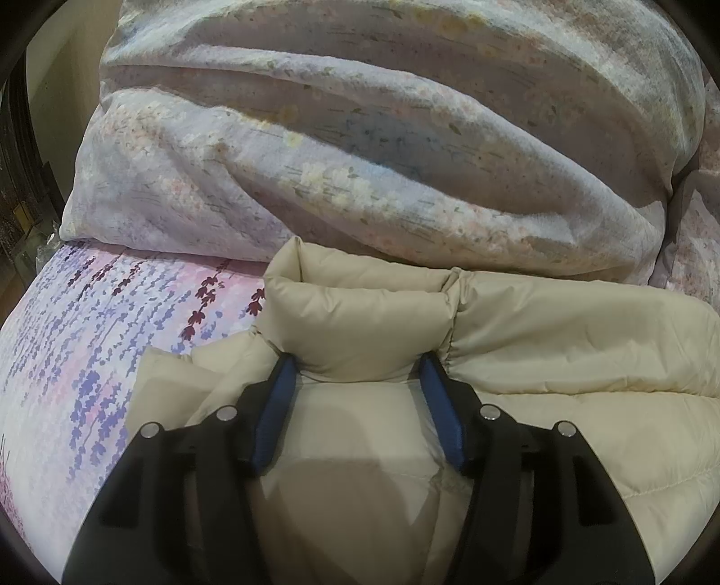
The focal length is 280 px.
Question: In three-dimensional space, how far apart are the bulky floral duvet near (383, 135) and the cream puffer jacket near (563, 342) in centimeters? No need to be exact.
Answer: I get 12 cm.

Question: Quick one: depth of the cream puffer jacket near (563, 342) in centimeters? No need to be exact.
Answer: It's roughly 10 cm from the lens.

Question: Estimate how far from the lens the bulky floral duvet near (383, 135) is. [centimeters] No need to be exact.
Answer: That's 11 cm.

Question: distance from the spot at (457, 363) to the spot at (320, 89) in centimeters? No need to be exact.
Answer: About 14 cm apart.

